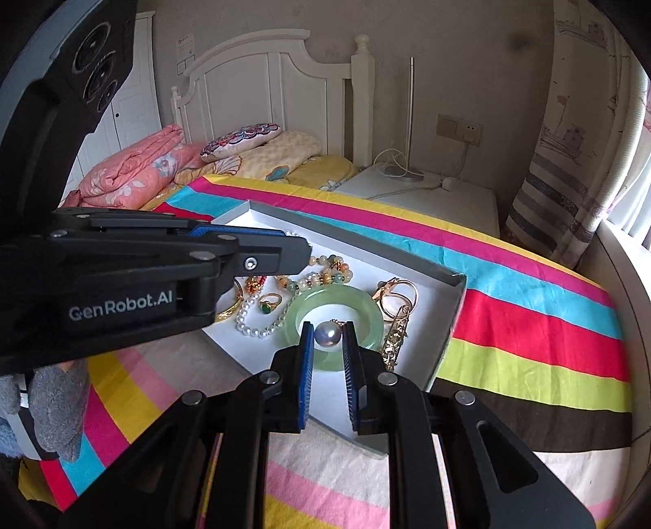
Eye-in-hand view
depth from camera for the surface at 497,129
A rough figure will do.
approximately 0.65 meters
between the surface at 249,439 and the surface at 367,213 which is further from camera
the surface at 367,213
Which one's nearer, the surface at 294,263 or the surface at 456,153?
the surface at 294,263
